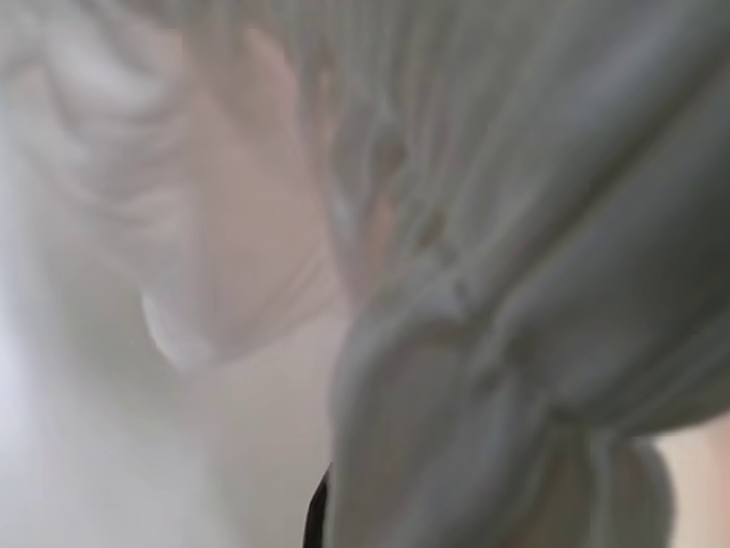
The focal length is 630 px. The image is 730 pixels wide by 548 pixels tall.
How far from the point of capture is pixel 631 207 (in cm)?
8.3

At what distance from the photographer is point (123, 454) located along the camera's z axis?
14.3 centimetres

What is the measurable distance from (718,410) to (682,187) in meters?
0.034

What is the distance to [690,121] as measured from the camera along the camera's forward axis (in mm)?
79

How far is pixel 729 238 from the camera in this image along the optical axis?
0.077 m

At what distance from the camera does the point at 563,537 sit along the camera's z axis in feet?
0.224

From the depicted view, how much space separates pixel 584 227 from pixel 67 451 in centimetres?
11.8

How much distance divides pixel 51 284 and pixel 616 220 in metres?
0.115

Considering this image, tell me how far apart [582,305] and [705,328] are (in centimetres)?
1.6

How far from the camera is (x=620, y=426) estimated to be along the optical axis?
7.8 centimetres

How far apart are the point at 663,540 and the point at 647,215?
0.041m

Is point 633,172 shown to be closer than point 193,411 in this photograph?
Yes

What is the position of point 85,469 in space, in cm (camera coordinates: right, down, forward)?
(-6.3, 4.4, 13.9)

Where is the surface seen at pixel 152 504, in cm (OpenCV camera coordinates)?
(-5.0, 5.5, 14.6)

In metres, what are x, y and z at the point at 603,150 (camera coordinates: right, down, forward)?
(0.032, -0.017, 0.085)

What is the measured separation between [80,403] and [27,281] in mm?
29

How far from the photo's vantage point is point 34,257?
0.443ft

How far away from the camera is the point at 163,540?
14.7 cm

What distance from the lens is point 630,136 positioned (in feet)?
0.272

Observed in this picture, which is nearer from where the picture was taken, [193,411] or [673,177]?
[673,177]
